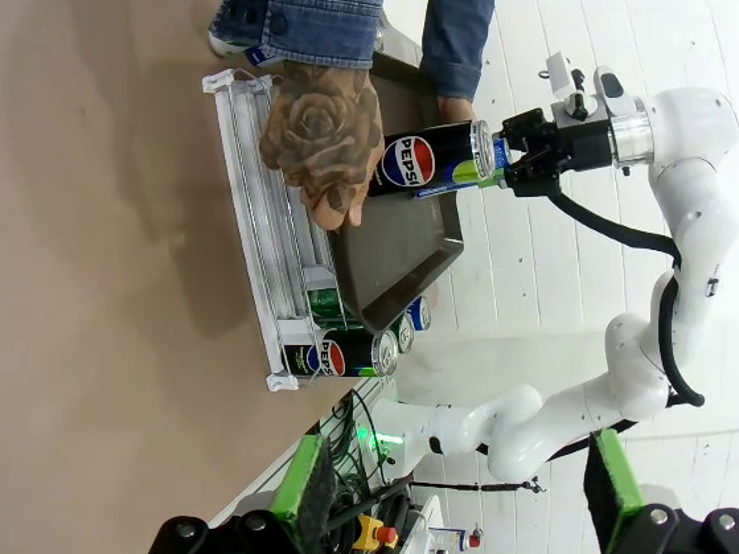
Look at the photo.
Is the spot at pixel (x=179, y=393) in excess of 80 cm from the lens? No
Is the spot at pixel (x=734, y=165) in excess of 60 cm from the lens? Yes
Is the spot at pixel (x=316, y=284) in excess of 130 cm from the lens? No
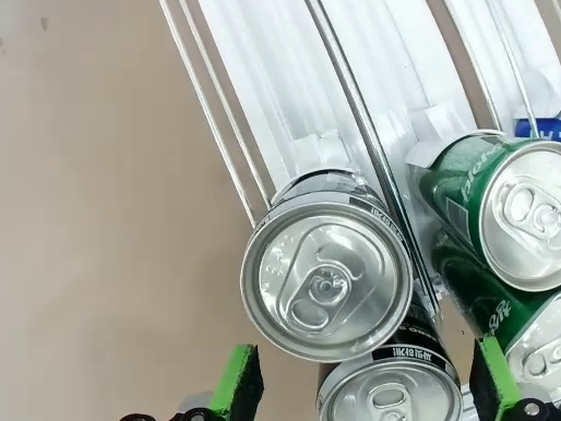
Is the black can at pixel (x=327, y=280) in excess of 24 cm from the lens? No
Is the spot at pixel (x=44, y=148) in excess of 50 cm from the lens? No
Is the spot at pixel (x=248, y=218) in excess of 12 cm from the lens? Yes
